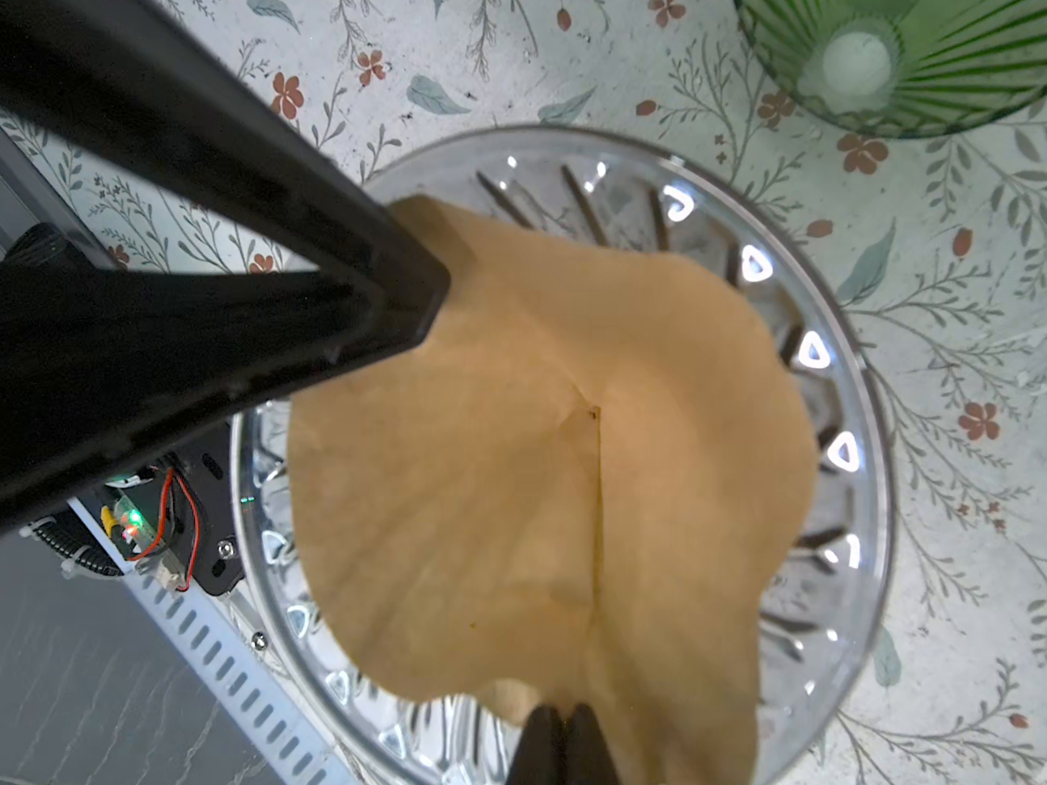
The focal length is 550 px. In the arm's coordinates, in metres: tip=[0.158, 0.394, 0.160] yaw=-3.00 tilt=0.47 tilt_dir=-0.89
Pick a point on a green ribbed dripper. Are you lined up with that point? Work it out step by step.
Green ribbed dripper: at (913, 44)
Spot straight below the gripper: (573, 704)
Error right in the image ≈ 0.092 m
Error up in the image ≈ 0.167 m
Image right, in the arm's axes = (cos(yaw), sin(yaw)) = (cos(-3.00), sin(-3.00)) = (-0.990, -0.141)
Image up, in the arm's axes = (-sin(yaw), cos(yaw)) = (0.141, -0.990)
Move = error right · image right + error up · image up = 0.092 · (-0.990, -0.141) + 0.167 · (0.141, -0.990) = (-0.068, -0.178) m
Goal = tip + move = (0.158, 0.394) + (-0.068, -0.178) = (0.090, 0.216) m
Length of the move = √((-0.068)² + (-0.178)²) = 0.191 m
Lined up (within 0.02 m)? 0.191 ≥ 0.02, so no
